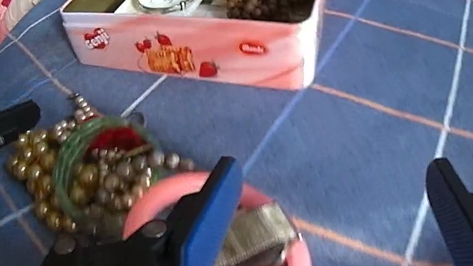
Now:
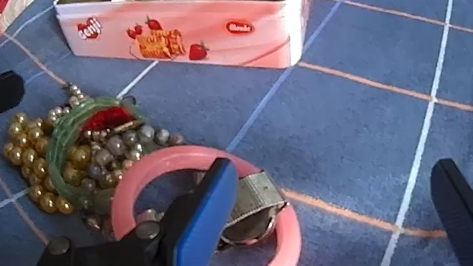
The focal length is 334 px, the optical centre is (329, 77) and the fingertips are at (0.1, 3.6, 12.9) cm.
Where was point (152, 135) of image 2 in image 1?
[162, 161]
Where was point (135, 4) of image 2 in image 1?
[144, 17]
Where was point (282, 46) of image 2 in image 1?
[295, 69]
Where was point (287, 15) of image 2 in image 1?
[302, 39]
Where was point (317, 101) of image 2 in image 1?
[329, 127]
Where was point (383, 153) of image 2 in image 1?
[394, 184]
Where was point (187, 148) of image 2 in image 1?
[198, 174]
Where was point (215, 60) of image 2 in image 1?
[226, 78]
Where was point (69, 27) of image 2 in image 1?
[75, 35]
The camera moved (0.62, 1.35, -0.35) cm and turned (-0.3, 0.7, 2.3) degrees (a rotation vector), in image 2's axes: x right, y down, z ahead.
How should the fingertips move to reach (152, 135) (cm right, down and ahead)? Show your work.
Match in image 1: (162, 161)
Lens distortion: too large to triangulate
Depth: about 13.9 cm
Right of the camera: about -8.3 cm
Down from the camera: about 2.7 cm
Offset = (right, down, depth) - fingertips = (-8.3, 2.7, 13.9) - (0.1, 3.6, 12.9) = (-8.4, -0.9, 1.0) cm
Is that point where the fingertips would close? no
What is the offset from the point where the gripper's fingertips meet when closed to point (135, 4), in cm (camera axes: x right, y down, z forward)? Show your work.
Match in image 1: (144, 17)
Lens distortion: too large to triangulate
Depth: about 18.0 cm
Right of the camera: about -12.2 cm
Down from the camera: about -4.6 cm
Offset = (right, down, depth) - fingertips = (-12.2, -4.6, 18.0) - (0.1, 3.6, 12.9) = (-12.3, -8.2, 5.1) cm
Is that point where the fingertips would close? no
